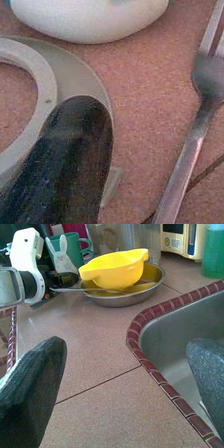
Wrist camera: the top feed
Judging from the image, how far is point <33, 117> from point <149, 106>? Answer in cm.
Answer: 4.1 centimeters
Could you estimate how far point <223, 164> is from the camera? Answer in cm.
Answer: 12.2 centimeters
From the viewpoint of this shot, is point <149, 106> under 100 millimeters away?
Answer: no
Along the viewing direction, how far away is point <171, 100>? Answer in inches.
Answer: 5.5 inches
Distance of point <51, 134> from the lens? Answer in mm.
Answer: 84 millimeters
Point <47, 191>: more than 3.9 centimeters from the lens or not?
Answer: yes
